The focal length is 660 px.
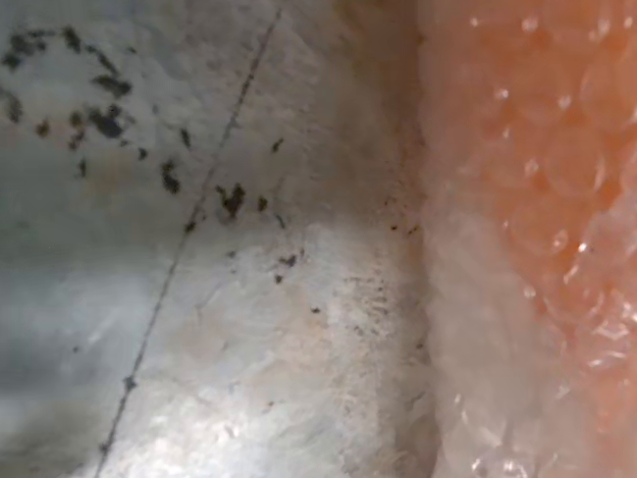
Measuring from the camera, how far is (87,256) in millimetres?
114

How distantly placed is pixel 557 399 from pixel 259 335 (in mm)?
57

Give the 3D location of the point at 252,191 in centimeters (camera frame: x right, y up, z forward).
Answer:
(-1.0, 0.7, 12.5)

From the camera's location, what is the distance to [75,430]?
0.118 metres

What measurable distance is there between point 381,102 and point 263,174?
28 mm

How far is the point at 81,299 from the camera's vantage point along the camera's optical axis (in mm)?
115

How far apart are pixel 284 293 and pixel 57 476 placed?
44mm

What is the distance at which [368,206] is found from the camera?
0.138 metres

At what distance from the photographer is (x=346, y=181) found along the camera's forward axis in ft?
0.439

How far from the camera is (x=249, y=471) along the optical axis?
0.447 feet

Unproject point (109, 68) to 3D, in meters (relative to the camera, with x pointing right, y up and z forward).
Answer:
(-0.028, 0.023, 0.110)

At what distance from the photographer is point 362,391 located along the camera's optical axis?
0.146 metres

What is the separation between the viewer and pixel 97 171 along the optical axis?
11.2cm

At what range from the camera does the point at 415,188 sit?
0.469 ft

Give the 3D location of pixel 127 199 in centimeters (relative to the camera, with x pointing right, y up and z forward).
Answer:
(-2.7, 0.5, 11.5)
